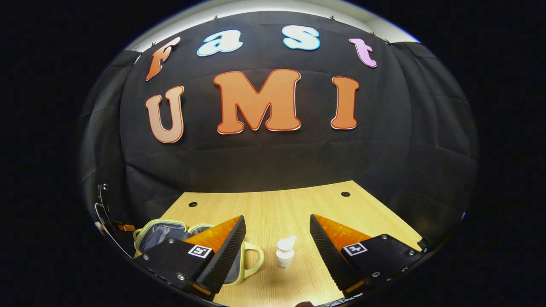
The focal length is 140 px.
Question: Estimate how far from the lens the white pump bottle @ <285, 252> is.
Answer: About 24.7 centimeters.

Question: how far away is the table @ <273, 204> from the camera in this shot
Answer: About 66.7 centimeters.

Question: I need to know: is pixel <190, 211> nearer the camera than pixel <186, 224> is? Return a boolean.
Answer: False

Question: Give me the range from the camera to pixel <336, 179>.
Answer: About 79.0 centimeters.

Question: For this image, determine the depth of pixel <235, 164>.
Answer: About 67.6 centimeters.

